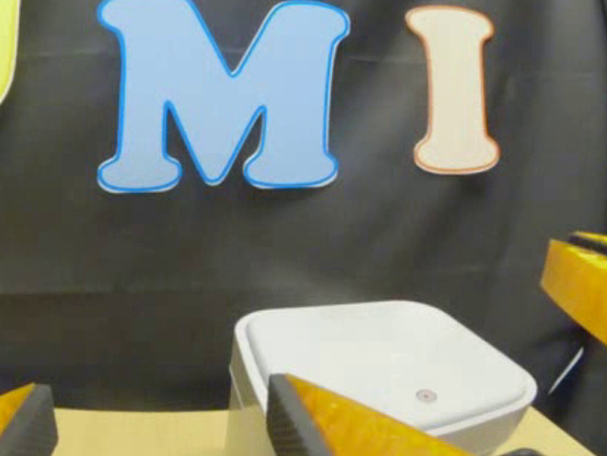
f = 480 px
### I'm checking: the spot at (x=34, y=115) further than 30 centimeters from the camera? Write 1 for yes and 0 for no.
1

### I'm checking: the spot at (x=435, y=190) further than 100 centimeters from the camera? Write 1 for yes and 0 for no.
0

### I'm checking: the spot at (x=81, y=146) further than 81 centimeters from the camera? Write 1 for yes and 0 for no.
0

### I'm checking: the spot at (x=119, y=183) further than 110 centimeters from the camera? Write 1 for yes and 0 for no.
0

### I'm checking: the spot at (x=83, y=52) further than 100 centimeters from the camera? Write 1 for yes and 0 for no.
0

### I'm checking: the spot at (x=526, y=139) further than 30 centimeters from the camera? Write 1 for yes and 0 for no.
1

